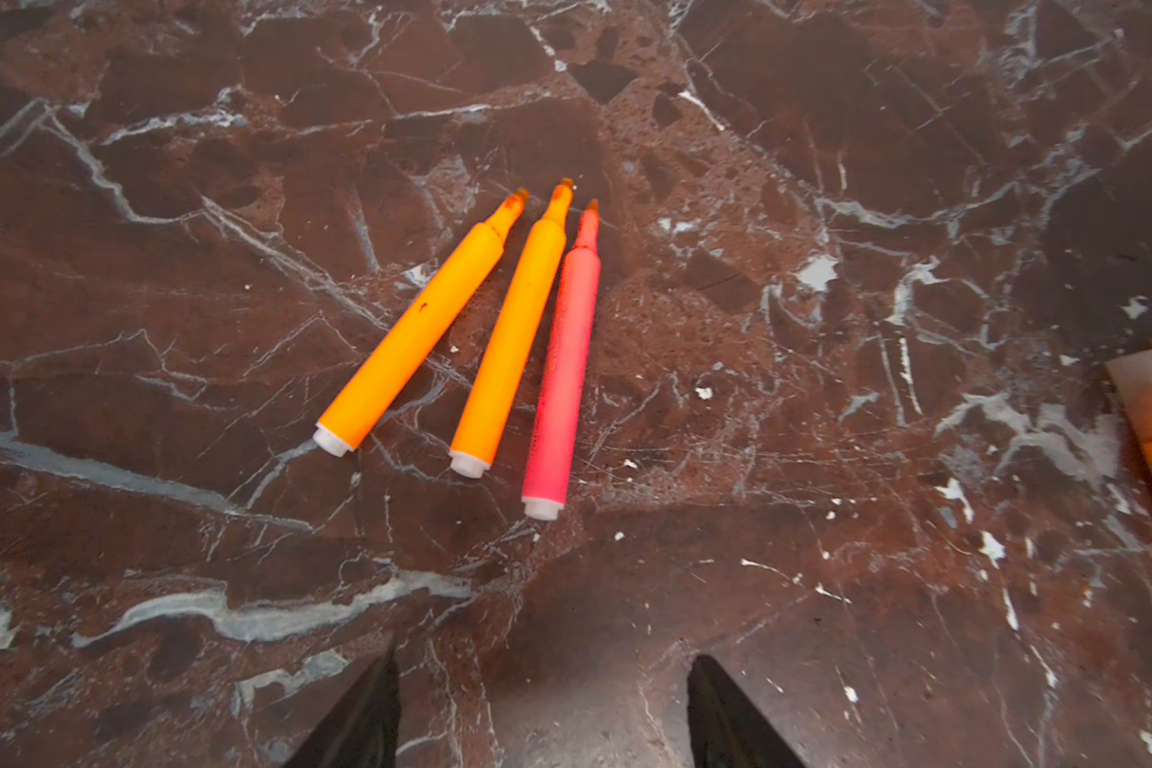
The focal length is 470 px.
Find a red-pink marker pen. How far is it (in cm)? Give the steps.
Location: (572, 327)
Edge pixels: (540, 518), (593, 201)
Size in pixels = √((593 − 540)² + (518 − 201)²) = 321 px
Real size ≈ 12.2 cm
Depth = focal length × real size ÷ size in pixels = 470 × 12.2 ÷ 321 = 17.9 cm
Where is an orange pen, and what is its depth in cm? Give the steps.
Location: (348, 420)
Edge pixels: (324, 449), (526, 198)
Size in pixels = √((526 − 324)² + (449 − 198)²) = 322 px
Real size ≈ 12.0 cm
Depth = focal length × real size ÷ size in pixels = 470 × 12.0 ÷ 322 = 17.5 cm
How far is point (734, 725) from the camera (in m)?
0.073
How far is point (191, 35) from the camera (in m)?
0.208
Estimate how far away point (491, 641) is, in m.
0.163
